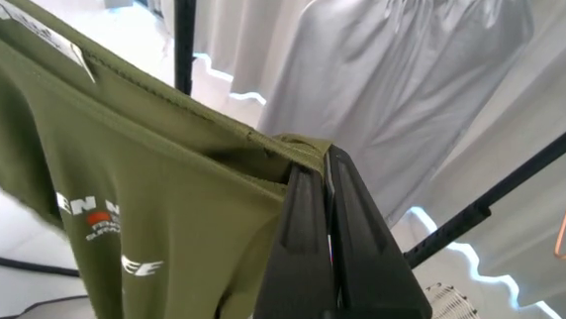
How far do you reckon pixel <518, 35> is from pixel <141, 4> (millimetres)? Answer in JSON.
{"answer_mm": 2032}
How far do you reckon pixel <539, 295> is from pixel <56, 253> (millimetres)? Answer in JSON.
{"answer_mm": 1746}
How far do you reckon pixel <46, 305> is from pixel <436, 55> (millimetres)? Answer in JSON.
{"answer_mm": 905}
